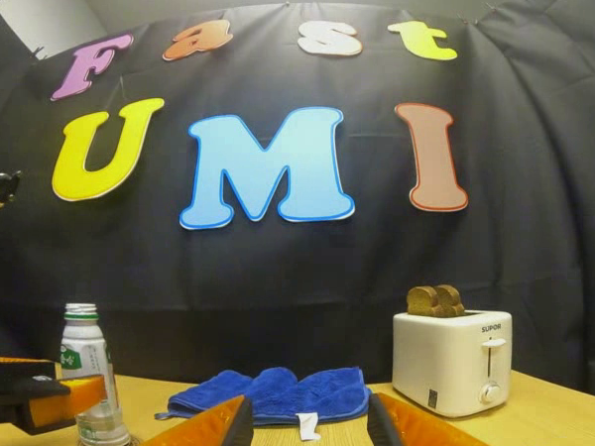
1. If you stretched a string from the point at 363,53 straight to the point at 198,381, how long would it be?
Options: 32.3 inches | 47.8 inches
47.8 inches
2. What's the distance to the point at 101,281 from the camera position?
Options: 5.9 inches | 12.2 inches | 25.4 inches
25.4 inches
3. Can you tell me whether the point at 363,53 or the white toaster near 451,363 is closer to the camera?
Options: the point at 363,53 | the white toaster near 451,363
the white toaster near 451,363
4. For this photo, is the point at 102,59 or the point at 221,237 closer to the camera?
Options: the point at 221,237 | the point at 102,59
the point at 221,237
